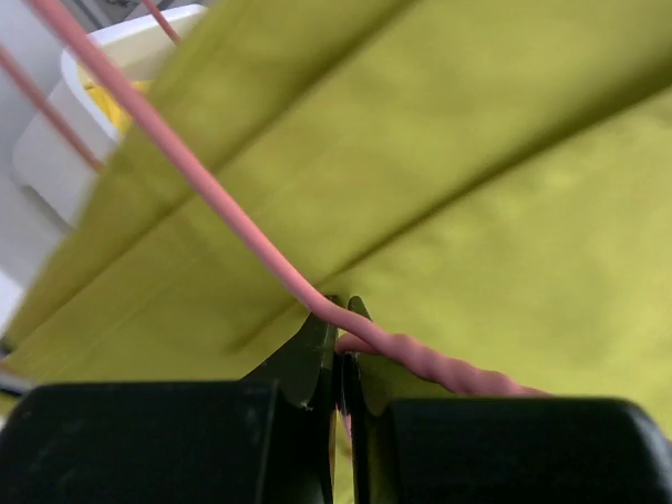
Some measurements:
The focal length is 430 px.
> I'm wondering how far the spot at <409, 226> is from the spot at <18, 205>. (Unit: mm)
435
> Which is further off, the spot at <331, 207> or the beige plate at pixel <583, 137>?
not visible
